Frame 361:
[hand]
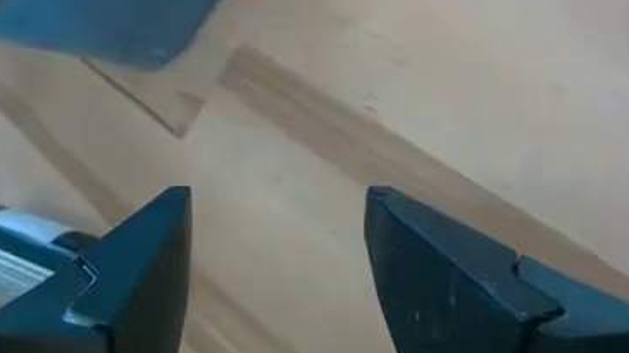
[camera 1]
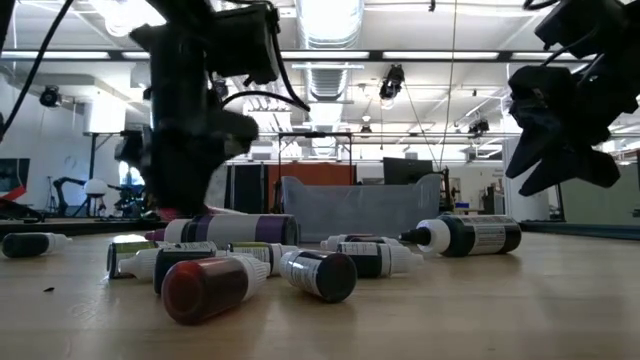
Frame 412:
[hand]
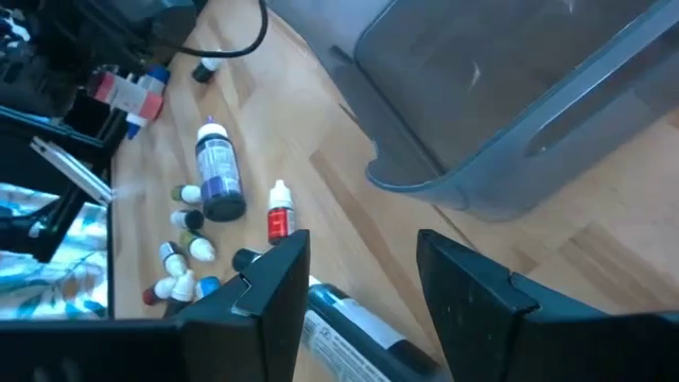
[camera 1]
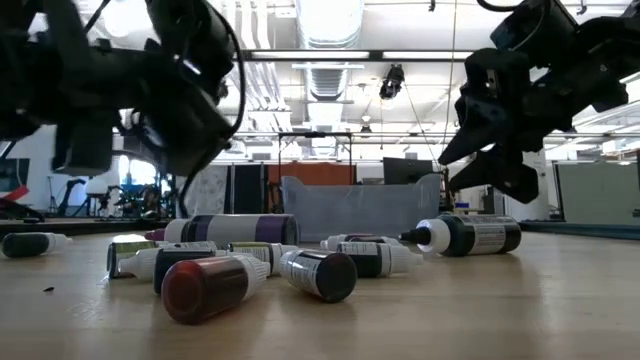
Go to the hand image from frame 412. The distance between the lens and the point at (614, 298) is 125 millimetres.
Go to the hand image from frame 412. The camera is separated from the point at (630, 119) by 119 millimetres.
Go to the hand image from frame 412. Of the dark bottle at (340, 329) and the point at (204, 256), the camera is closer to the dark bottle at (340, 329).
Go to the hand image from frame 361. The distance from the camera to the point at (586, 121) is 155 millimetres.
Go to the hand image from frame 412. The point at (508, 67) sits 178 millimetres from the camera.
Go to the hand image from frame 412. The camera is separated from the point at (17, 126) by 515 millimetres.
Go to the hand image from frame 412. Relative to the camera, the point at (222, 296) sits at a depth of 65 millimetres.
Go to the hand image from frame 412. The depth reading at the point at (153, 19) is 253 millimetres.
